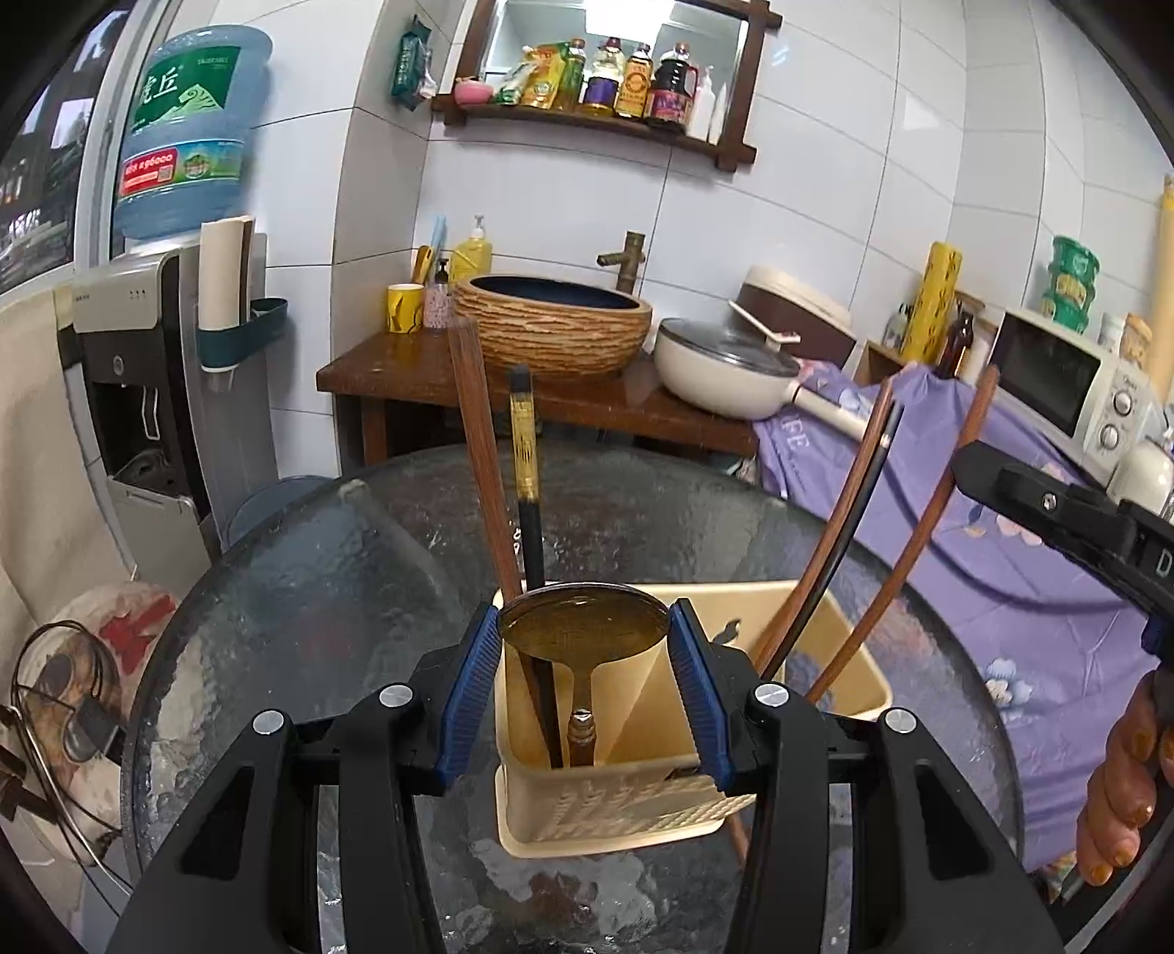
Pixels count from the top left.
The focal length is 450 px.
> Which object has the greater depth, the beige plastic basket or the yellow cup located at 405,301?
yellow cup
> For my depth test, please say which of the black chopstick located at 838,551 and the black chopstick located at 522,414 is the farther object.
black chopstick located at 838,551
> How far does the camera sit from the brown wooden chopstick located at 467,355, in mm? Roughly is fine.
106
